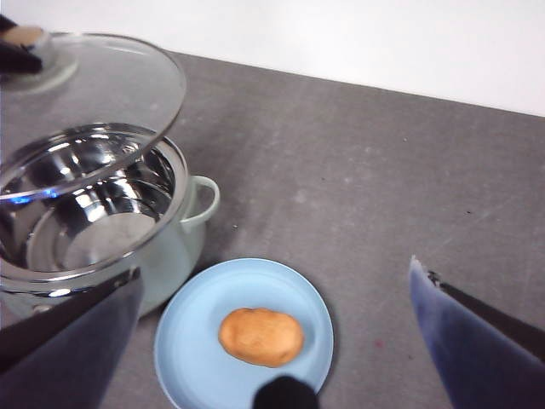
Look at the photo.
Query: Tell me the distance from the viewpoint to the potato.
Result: 40.5 cm
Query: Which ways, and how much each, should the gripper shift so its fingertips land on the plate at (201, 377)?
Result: 8.6 cm left / 26.2 cm down / 21.3 cm forward
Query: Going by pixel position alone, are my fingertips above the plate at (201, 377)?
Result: yes
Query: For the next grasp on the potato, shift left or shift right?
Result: left
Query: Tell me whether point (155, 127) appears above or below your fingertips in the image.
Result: above
